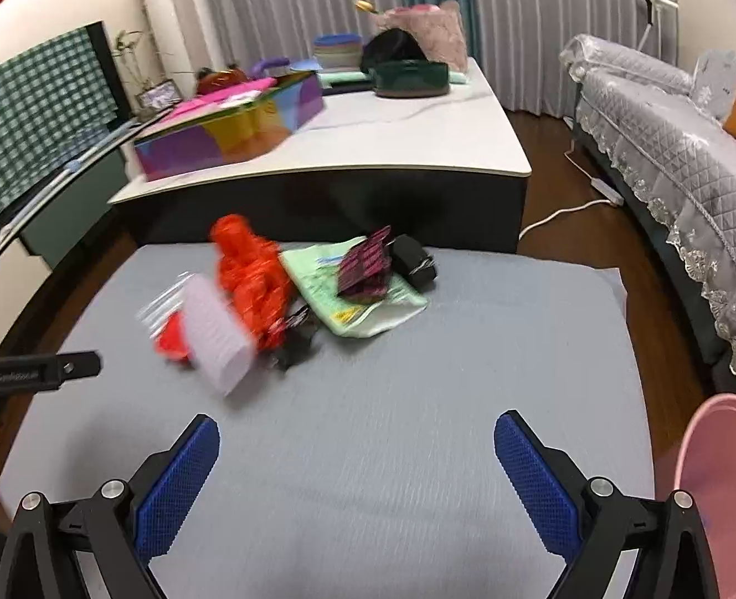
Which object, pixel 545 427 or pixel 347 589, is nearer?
pixel 347 589

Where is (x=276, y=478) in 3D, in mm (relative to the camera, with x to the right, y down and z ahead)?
(-66, 128, 214)

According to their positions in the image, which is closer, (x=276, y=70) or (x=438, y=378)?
(x=438, y=378)

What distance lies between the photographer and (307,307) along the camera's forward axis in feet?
0.975

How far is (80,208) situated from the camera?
958mm

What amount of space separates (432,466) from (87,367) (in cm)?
24.8

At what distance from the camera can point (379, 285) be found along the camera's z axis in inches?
11.58

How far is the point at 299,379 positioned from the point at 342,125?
338mm

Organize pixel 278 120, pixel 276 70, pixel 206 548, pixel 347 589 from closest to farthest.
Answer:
pixel 347 589
pixel 206 548
pixel 278 120
pixel 276 70

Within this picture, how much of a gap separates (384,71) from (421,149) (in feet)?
0.976

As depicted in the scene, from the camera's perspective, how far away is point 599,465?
0.604 ft

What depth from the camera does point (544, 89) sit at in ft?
5.089

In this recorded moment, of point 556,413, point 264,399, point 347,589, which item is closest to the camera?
point 347,589

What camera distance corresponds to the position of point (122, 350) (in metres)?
0.322

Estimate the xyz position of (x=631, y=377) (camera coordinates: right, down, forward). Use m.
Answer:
(0.232, 0.063, 0.226)

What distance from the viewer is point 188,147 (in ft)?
1.213

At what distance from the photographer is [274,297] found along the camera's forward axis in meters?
0.297

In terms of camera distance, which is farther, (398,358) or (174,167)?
(174,167)

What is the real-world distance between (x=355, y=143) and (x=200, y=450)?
1.163 ft

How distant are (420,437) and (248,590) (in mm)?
167

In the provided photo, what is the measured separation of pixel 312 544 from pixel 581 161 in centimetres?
158.3

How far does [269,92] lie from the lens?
366 millimetres

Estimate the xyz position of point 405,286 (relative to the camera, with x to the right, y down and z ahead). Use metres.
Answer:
(0.036, -0.013, 0.326)
